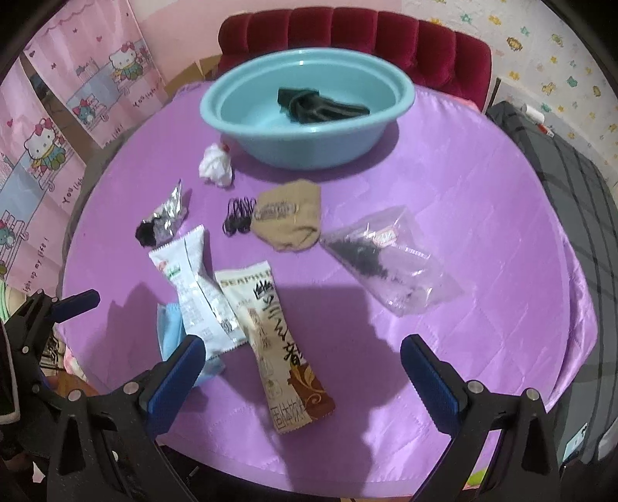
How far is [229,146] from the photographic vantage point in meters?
0.32

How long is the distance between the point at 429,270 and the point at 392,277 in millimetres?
42

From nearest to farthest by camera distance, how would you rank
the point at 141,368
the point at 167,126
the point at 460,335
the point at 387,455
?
the point at 387,455 → the point at 460,335 → the point at 141,368 → the point at 167,126

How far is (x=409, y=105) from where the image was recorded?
188 mm

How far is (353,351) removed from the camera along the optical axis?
0.20 m

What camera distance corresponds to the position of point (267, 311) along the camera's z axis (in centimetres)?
20.4

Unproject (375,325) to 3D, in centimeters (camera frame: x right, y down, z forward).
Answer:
(6.5, 5.3, 20.7)

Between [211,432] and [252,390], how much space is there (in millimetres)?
69

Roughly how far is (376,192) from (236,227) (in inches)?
6.49

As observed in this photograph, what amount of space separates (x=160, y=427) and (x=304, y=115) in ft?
1.19

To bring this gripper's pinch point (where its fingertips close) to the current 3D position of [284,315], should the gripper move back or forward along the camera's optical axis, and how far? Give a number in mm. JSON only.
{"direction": "forward", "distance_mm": 92}

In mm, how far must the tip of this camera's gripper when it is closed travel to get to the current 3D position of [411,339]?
57

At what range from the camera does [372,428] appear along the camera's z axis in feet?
0.57

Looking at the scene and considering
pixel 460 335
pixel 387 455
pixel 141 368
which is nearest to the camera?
pixel 387 455

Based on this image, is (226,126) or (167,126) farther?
(167,126)

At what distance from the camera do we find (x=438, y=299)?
204mm

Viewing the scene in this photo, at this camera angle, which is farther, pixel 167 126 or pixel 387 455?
pixel 167 126

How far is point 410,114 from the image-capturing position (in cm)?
31.2

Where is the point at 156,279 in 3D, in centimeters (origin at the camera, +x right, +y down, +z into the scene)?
(-18.0, 1.4, 24.8)

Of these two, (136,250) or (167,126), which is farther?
(167,126)

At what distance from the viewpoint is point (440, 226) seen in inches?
9.16

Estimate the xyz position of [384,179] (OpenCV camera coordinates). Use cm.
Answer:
(9.8, -10.8, 26.5)

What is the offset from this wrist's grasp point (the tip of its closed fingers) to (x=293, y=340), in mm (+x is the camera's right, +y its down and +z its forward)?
(-10, 24, 63)

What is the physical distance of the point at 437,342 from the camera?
190mm

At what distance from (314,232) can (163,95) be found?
1.56m

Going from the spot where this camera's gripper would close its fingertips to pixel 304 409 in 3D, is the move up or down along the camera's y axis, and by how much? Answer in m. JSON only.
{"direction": "down", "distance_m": 0.080}

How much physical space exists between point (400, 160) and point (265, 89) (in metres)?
0.24
